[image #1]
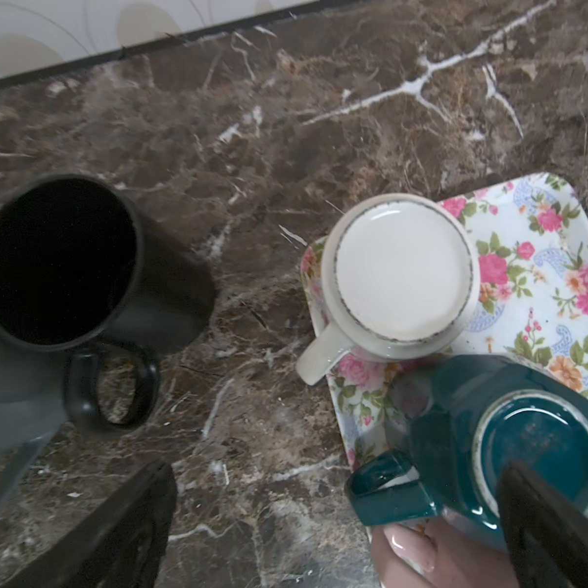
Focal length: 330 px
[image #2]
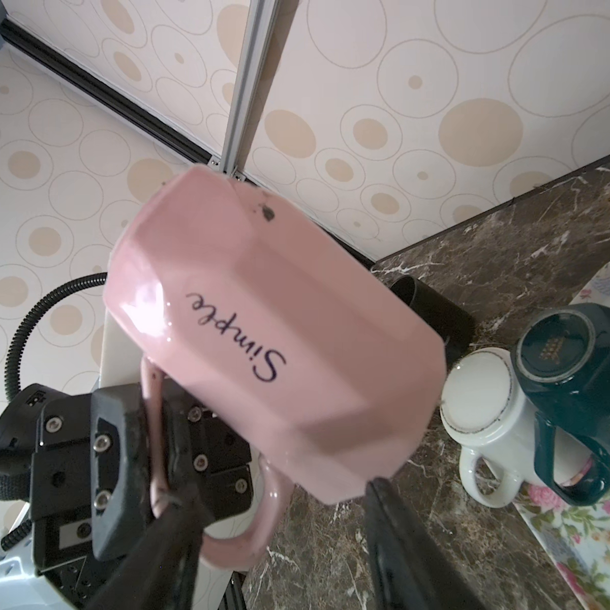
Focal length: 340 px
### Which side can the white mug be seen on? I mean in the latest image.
Right.

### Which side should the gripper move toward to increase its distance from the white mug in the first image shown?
Left.

